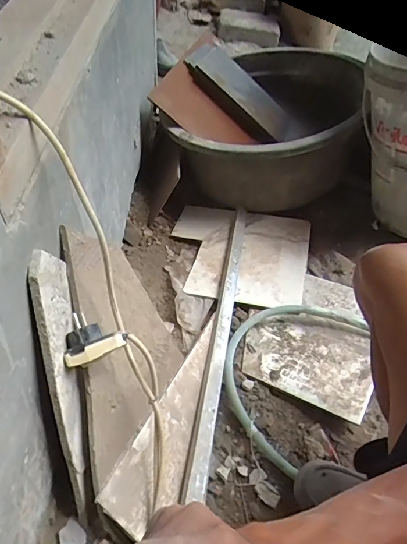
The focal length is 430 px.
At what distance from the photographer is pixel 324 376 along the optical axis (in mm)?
723

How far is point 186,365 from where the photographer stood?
0.695 m

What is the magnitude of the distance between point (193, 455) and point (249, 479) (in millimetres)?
101

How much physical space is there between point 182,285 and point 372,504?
595 millimetres

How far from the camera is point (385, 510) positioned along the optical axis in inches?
12.32

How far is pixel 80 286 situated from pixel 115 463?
0.236 metres

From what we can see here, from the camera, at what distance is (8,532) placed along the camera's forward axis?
0.411 m

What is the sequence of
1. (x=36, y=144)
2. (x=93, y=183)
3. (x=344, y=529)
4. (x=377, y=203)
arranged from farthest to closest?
(x=377, y=203) → (x=93, y=183) → (x=36, y=144) → (x=344, y=529)

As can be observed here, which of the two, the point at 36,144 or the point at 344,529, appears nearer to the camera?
the point at 344,529

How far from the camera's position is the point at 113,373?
54.2 cm

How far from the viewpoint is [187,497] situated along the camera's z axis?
569mm

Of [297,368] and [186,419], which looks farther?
[297,368]

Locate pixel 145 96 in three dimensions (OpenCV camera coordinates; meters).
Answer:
(-0.130, -0.389, 0.953)

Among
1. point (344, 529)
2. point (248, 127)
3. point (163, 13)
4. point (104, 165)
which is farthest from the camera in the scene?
point (163, 13)

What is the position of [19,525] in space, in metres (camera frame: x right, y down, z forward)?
(-0.188, 0.259, 0.437)

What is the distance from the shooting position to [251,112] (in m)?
1.044

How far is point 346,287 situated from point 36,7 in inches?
27.13

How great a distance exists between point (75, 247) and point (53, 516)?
34.9cm

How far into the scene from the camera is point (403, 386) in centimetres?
46.6

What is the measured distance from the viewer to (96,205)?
0.628 meters

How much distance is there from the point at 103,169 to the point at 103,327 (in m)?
0.267

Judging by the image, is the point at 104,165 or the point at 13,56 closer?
the point at 13,56

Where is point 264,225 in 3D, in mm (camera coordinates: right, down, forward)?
(145, -110, 1008)
